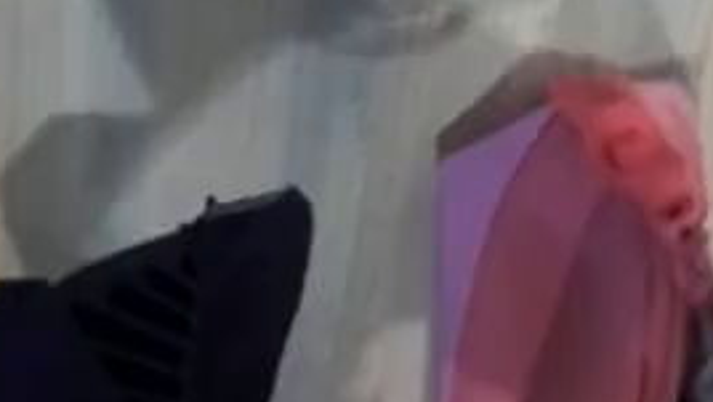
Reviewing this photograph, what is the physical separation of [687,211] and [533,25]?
7.7 cm

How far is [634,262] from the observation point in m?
0.210

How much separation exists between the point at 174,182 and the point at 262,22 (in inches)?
1.92

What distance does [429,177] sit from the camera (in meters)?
0.277

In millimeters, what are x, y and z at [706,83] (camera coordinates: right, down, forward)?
(103, -35, 275)

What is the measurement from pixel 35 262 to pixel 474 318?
4.51 inches

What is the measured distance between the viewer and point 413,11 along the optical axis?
25.5 centimetres

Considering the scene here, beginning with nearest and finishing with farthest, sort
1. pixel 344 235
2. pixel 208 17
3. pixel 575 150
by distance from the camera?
pixel 575 150 → pixel 208 17 → pixel 344 235

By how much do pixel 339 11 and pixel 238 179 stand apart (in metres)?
0.053

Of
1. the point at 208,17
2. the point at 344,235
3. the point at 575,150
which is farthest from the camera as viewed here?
the point at 344,235

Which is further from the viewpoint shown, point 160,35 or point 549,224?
point 160,35

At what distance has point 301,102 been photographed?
0.859ft

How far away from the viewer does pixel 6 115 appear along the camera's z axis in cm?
25.4

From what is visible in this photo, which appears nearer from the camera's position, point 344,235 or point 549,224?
point 549,224

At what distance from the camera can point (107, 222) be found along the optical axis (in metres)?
0.269

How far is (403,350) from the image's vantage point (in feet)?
0.983

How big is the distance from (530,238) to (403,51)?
0.205 feet

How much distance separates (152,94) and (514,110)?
0.095m

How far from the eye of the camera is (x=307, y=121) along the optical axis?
26.4 centimetres

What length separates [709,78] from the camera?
0.901ft

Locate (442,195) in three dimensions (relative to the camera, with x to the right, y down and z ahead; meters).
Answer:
(0.025, -0.002, 0.276)

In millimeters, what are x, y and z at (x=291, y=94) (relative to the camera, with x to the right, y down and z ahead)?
(-16, -28, 260)

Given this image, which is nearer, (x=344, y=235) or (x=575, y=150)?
(x=575, y=150)
